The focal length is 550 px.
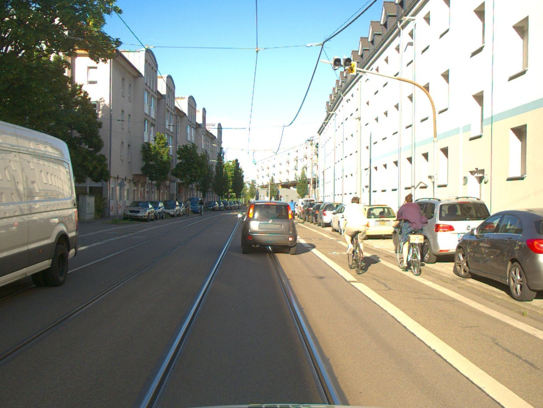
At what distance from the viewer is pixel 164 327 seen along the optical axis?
6.66 m

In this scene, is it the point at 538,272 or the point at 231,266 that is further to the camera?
the point at 231,266

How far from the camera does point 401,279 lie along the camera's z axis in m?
11.7

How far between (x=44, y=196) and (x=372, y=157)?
30229 mm

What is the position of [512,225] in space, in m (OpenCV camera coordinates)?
(4.29, 0.36, 9.84)

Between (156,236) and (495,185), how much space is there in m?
13.5

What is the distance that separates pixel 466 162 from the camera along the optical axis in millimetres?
21108

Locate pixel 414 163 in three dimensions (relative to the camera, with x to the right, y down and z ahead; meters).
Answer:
(7.05, -1.93, 27.10)

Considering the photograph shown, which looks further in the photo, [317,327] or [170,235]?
[170,235]

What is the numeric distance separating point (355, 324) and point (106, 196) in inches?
1580

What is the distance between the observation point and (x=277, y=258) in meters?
14.7

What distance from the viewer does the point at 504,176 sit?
58.7 ft

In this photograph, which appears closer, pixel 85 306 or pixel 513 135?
pixel 85 306

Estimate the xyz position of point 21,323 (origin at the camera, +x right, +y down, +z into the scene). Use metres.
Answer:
(-3.14, 1.43, 6.86)

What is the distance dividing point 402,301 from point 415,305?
0.39 m

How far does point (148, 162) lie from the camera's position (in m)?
51.3

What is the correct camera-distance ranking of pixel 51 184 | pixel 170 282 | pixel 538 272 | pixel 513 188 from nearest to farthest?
1. pixel 538 272
2. pixel 51 184
3. pixel 170 282
4. pixel 513 188

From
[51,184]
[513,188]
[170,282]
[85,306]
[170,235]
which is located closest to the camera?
[85,306]

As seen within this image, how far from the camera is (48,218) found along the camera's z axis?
8.96 metres

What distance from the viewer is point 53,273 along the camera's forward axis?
9.82 metres

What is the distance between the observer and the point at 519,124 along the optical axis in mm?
16968

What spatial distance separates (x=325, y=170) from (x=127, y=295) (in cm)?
5991

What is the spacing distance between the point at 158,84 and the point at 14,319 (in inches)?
2330
